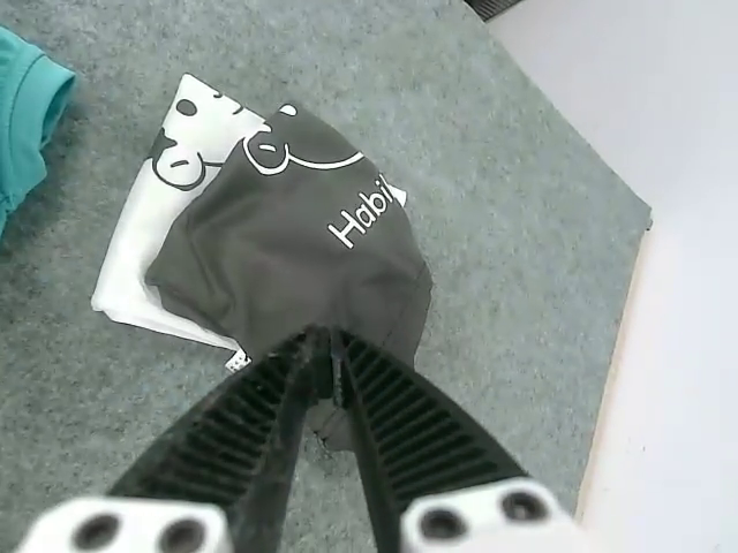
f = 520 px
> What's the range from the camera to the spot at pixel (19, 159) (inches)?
9.7 inches
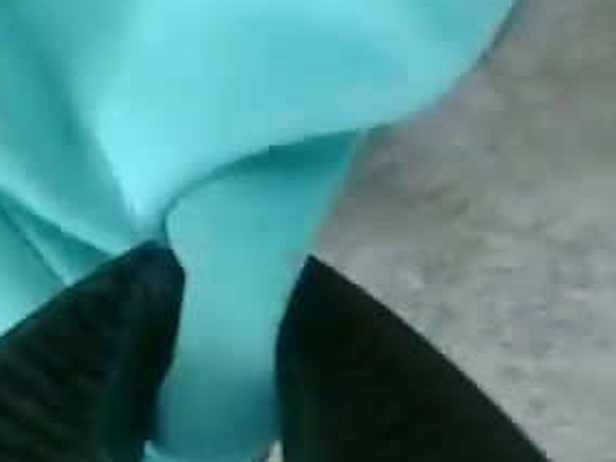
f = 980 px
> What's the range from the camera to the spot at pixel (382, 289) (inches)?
6.2 inches
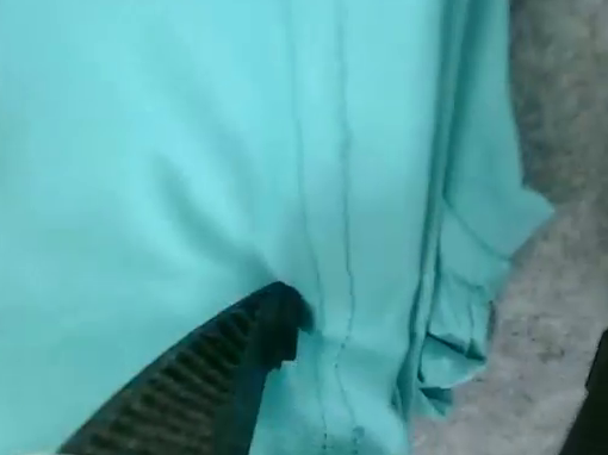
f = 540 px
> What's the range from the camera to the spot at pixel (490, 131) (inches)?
3.7 inches
